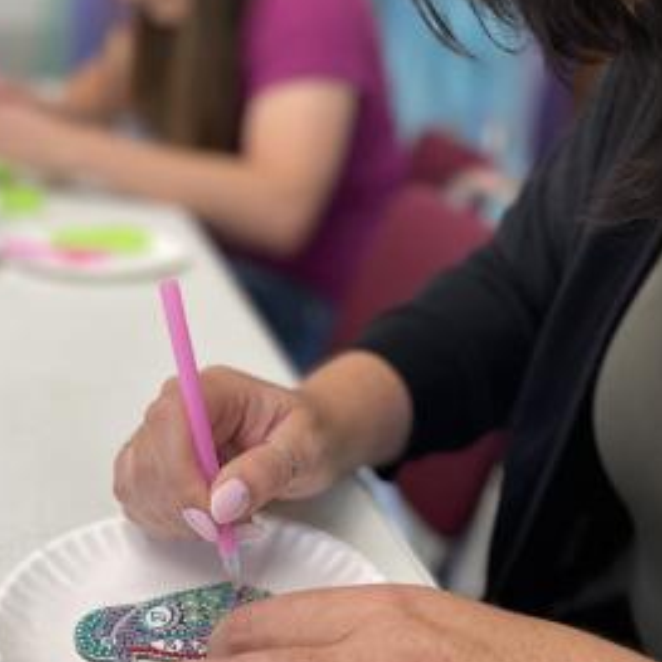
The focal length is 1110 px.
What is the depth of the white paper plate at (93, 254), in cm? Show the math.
Edges: (2, 252), (186, 253)
Actual size: about 18.3 cm
Size in the image = sqrt((186 - 2)^2 + (253 - 252)^2) = 184 px
Distance = focal length * actual size / size in the image = 1110 * 18.3 / 184 = 110.4 cm
